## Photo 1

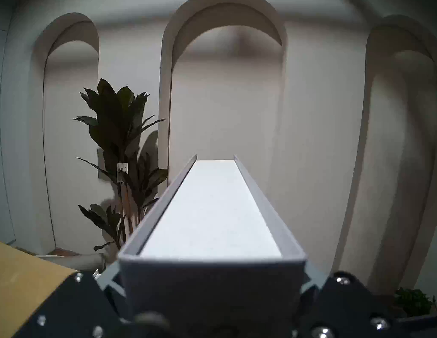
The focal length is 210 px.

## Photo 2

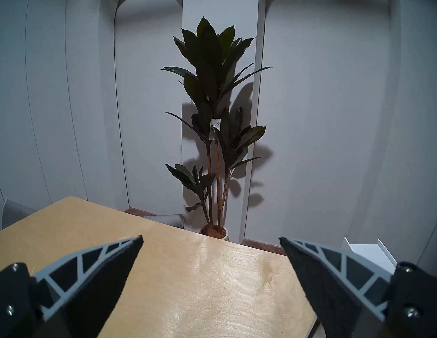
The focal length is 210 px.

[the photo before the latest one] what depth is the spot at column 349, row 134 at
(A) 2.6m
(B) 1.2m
(B)
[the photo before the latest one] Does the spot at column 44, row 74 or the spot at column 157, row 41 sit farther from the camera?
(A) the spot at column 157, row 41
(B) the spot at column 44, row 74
(B)
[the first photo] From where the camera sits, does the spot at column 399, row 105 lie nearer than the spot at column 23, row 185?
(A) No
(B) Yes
(B)
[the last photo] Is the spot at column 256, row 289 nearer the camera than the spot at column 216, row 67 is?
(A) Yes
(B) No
(A)
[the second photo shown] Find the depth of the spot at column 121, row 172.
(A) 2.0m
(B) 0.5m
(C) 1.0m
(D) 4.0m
(A)
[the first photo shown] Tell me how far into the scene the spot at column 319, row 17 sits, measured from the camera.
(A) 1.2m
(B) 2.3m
(A)
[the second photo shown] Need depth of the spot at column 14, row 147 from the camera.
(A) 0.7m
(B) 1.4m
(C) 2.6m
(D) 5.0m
(B)
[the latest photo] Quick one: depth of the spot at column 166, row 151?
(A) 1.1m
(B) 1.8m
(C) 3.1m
(B)
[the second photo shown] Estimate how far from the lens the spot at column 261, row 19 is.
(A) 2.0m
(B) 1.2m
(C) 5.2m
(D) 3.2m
(B)
